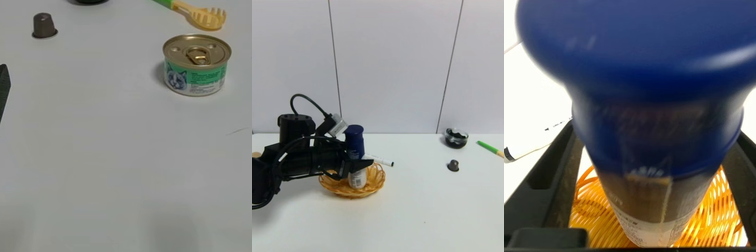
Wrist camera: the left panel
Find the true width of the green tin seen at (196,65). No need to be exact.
6 centimeters.
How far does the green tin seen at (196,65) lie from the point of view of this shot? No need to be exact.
34 centimeters.
